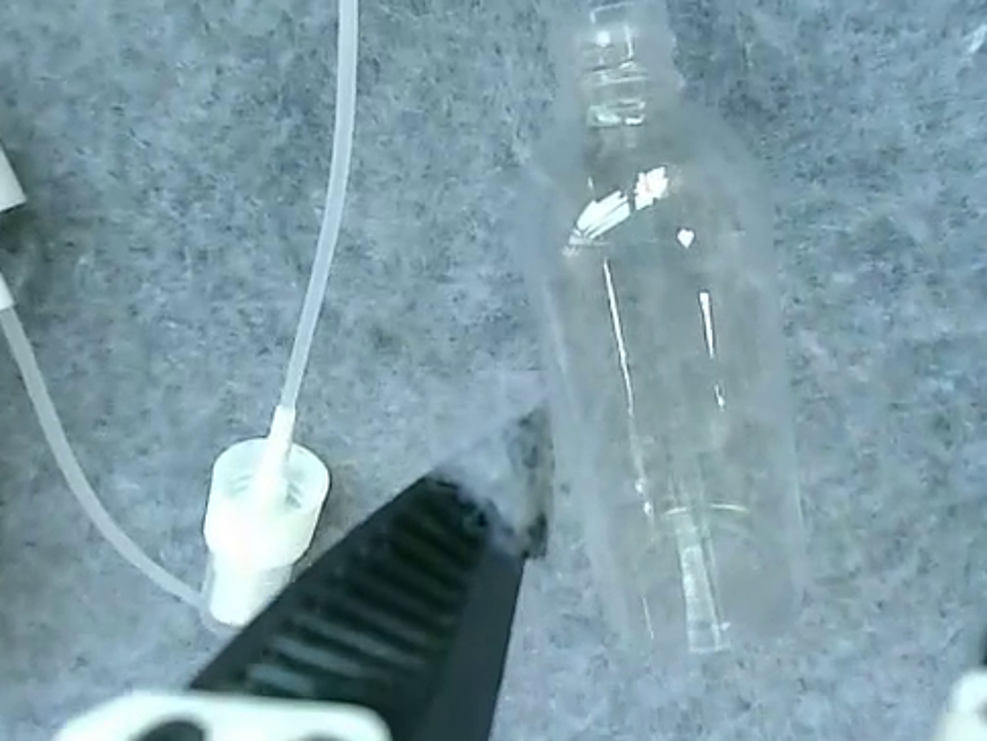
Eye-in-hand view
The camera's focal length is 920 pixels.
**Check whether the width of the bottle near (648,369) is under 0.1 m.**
yes

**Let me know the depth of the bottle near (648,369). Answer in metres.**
0.185 m or so.

